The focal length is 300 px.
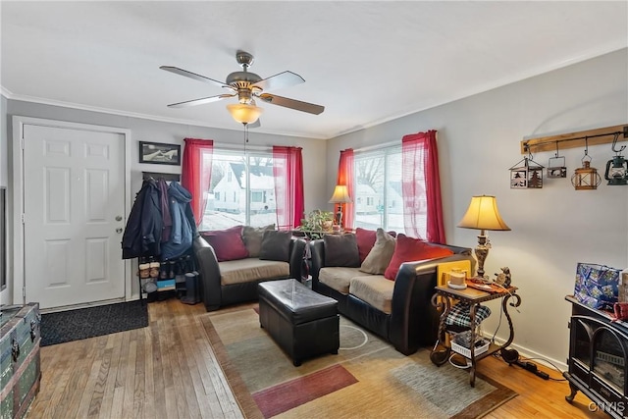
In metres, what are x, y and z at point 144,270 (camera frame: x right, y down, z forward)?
(-2.00, 0.72, 3.55)

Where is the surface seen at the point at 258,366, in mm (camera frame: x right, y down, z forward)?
(-424, 1199, 2293)

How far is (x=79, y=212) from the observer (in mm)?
3521

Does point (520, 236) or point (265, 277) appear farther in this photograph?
point (265, 277)

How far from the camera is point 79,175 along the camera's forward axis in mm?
3514

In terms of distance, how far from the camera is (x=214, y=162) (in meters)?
4.37

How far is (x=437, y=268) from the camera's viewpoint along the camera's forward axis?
8.21ft

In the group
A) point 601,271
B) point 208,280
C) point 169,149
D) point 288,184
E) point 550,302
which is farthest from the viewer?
point 288,184

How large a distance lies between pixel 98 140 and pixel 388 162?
3610 mm

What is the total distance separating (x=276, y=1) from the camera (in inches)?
62.4

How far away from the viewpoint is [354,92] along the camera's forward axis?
3.02 meters

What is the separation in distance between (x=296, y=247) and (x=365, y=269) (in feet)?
3.41

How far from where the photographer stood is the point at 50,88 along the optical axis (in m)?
2.93

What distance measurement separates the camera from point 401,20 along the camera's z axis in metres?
1.77

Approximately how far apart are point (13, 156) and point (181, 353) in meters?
2.78

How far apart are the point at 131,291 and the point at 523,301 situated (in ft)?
14.1

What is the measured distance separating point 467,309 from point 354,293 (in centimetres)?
101

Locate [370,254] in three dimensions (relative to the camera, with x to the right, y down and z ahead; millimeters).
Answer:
(624, 500, 3322)

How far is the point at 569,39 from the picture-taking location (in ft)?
6.47

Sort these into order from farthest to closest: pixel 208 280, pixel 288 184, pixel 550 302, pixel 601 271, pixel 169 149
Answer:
pixel 288 184 > pixel 169 149 > pixel 208 280 > pixel 550 302 > pixel 601 271

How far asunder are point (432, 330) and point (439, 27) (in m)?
2.31
